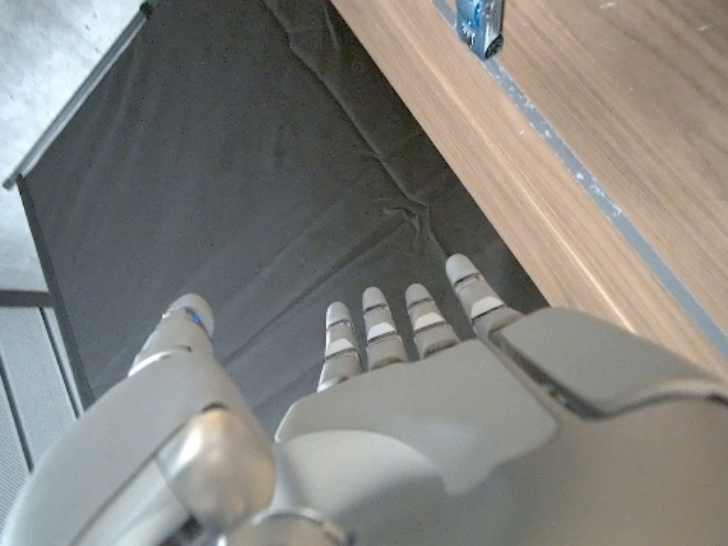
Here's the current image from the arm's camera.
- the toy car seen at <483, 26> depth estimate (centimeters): 23.3
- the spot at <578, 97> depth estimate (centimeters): 21.9
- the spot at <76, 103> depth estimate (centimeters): 81.6
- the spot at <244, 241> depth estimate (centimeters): 61.8
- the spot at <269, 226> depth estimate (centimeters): 61.0
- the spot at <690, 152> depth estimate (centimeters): 17.5
